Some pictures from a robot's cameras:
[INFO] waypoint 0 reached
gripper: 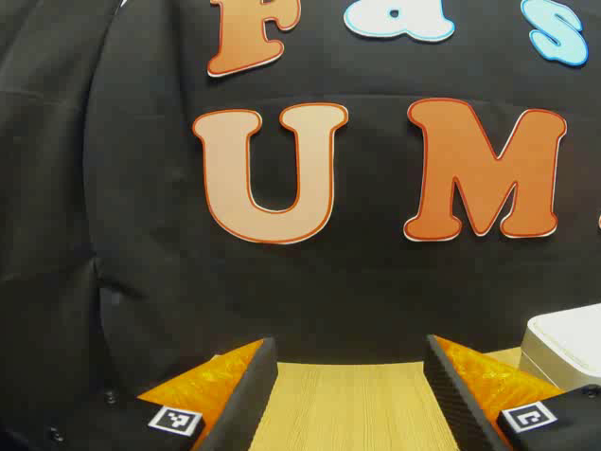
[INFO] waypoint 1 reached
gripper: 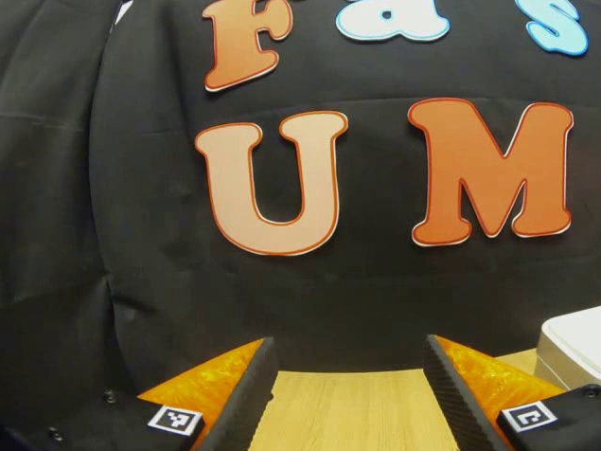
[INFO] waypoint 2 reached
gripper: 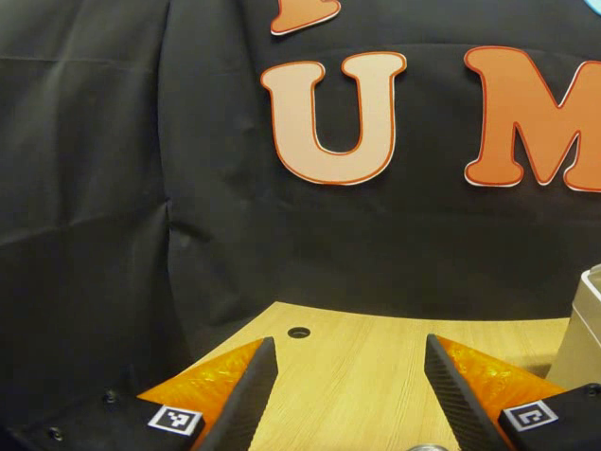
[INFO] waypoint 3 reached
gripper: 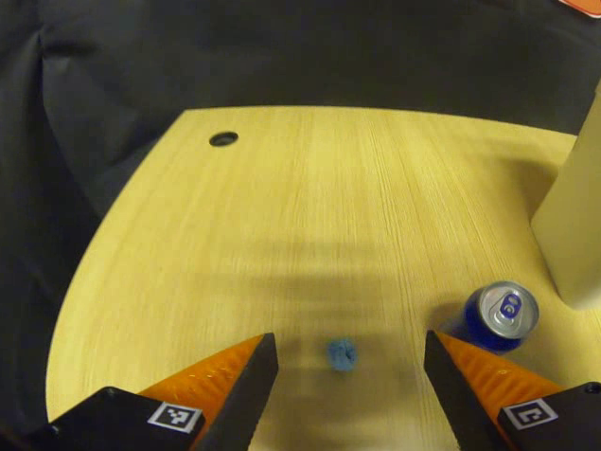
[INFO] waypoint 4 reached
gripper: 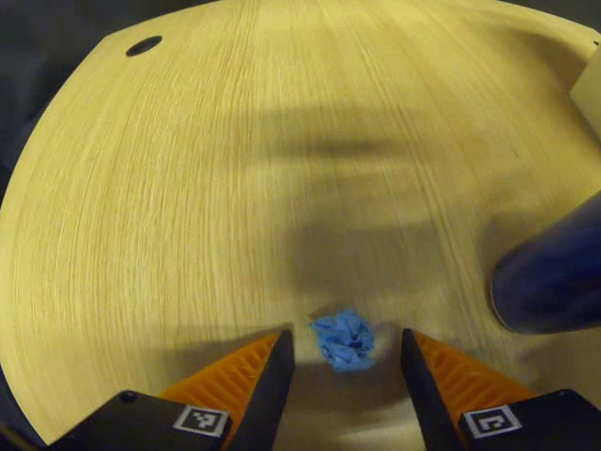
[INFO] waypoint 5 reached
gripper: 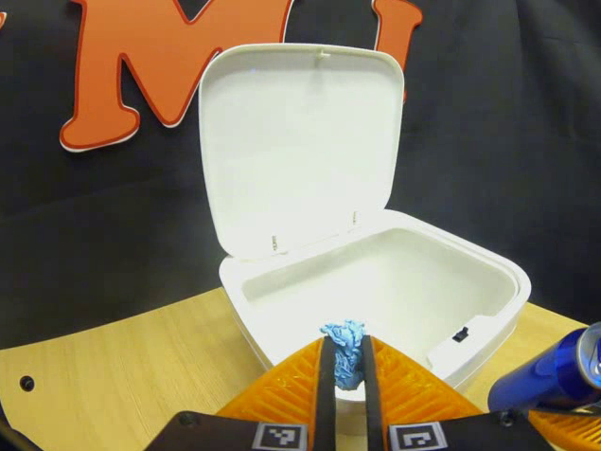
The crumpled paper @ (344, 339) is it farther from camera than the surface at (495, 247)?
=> No.
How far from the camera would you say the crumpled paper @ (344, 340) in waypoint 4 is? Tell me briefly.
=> The depth is 13.4 cm.
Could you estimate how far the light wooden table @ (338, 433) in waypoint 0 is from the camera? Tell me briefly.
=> I'd say 41.0 cm.
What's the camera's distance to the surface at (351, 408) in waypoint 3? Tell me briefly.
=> 20.4 cm, roughly.
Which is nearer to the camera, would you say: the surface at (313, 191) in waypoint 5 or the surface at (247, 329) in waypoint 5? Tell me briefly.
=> The surface at (247, 329) in waypoint 5, by the look of it.
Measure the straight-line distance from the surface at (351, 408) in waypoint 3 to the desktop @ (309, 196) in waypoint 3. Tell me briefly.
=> It comes to 29.2 cm.
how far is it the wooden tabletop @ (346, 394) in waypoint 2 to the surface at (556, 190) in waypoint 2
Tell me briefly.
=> Just about 58.8 cm.
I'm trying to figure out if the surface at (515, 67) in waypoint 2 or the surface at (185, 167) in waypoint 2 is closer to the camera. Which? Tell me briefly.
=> The surface at (515, 67) in waypoint 2 is closest.
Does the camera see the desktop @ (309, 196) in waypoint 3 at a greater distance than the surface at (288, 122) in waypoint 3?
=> No.
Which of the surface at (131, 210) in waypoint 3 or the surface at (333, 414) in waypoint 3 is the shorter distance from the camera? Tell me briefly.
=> It looks like the surface at (333, 414) in waypoint 3 is nearer.
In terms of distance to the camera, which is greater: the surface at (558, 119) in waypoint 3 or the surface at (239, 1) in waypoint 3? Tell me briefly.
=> The surface at (558, 119) in waypoint 3, it's more distant.
